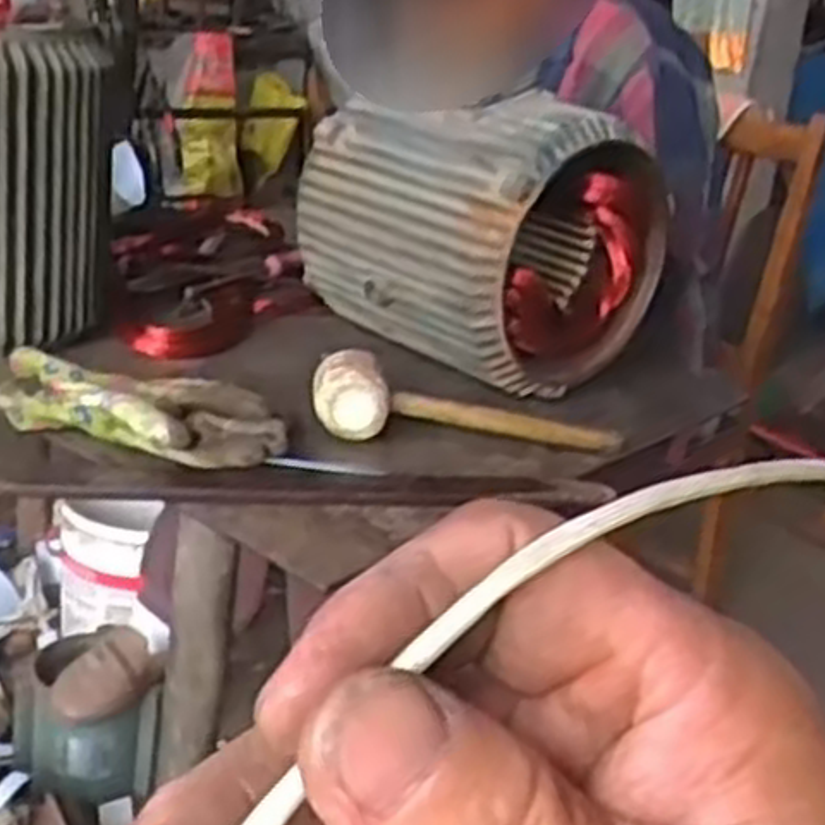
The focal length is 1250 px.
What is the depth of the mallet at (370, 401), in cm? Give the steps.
Edges: (317, 418), (616, 432)
Actual size ~ 24.9 cm
Size in pixels = sqrt((616 - 317)**2 + (432 - 418)**2) = 299 px
Distance from the camera = focal length * actual size / size in pixels = 1250 * 24.9 / 299 = 104.1 cm
